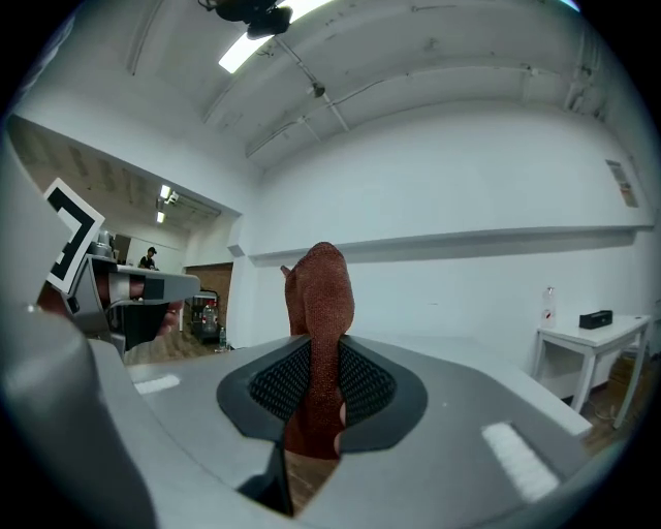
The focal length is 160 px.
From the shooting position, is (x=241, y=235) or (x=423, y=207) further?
(x=241, y=235)

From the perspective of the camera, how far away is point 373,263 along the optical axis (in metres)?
1.262

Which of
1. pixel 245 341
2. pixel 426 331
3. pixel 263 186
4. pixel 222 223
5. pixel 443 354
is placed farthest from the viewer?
pixel 222 223

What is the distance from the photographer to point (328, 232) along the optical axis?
1.394 meters

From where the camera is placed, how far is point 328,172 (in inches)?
61.34

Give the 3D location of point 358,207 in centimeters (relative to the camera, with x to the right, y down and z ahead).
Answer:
(24.1, -45.3, 128.6)

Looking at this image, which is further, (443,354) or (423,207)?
(423,207)

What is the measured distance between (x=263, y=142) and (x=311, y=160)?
0.817 meters

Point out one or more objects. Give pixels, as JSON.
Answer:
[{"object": "small white side table", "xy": [589, 356]}, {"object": "cloth", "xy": [317, 341]}]

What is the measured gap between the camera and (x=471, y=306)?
823 millimetres

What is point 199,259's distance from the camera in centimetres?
343.5

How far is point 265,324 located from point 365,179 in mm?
1967

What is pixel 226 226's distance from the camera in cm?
279.1

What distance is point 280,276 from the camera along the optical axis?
5.930ft

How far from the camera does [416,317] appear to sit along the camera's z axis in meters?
1.005

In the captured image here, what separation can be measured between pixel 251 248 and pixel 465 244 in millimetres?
2341

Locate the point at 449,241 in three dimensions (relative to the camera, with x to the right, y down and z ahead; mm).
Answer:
(870, -137, 976)

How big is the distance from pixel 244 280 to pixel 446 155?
262.3 cm
